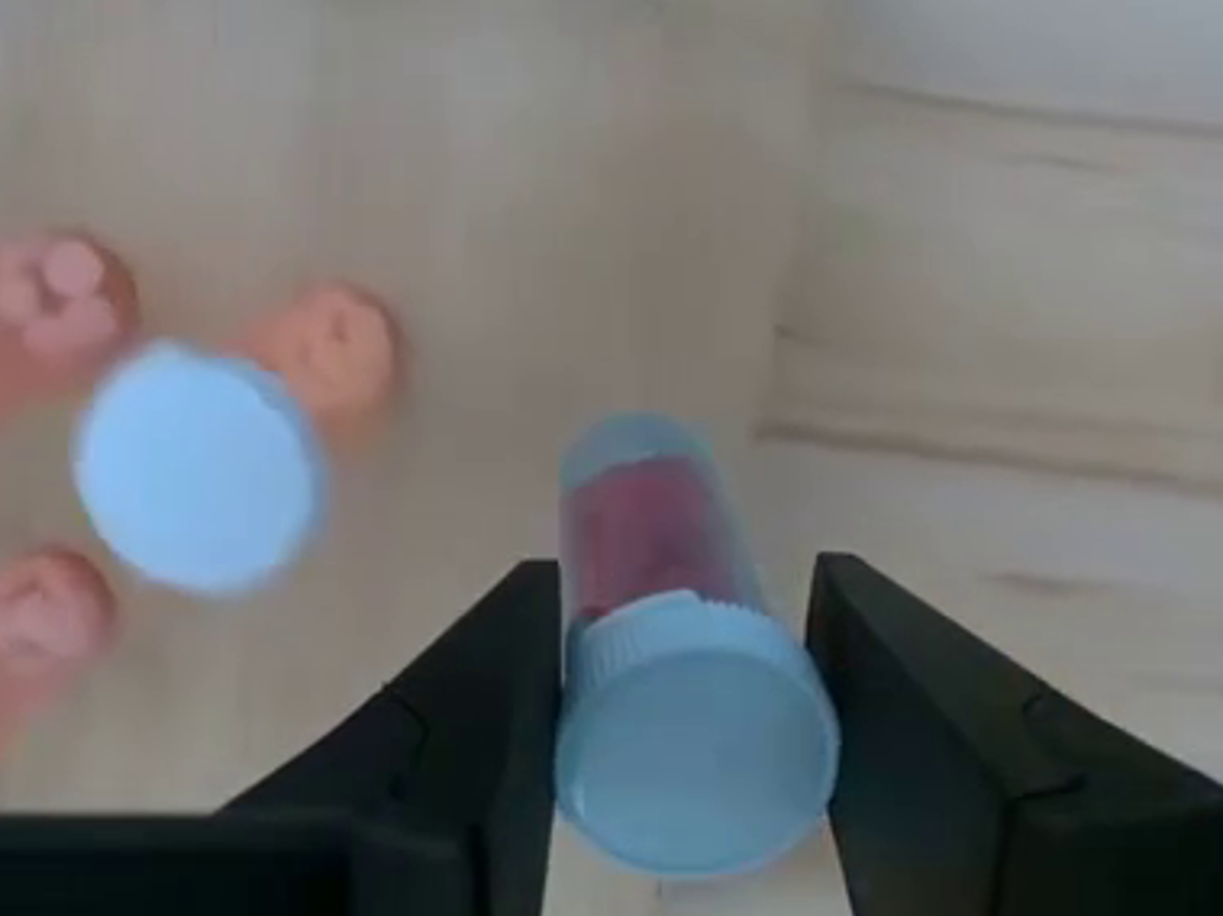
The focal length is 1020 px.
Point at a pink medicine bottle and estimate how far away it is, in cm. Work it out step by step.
Position in the image: (698, 724)
Opposite edges: (566, 646), (798, 646)
Size in pixels = 798 − 566 = 232 px
Physical size ≈ 2.1 cm
Distance = focal length × physical size / size in pixels = 1020 × 2.1 / 232 = 9.2 cm
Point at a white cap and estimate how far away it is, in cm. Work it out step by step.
Position in the image: (195, 459)
Opposite edges: (79, 430), (323, 512)
Size in pixels = √((323 − 79)² + (512 − 430)²) = 257 px
Physical size ≈ 2.9 cm
Distance = focal length × physical size / size in pixels = 1020 × 2.9 / 257 = 11.5 cm
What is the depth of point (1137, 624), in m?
0.23
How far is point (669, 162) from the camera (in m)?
0.16
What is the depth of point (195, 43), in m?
0.16
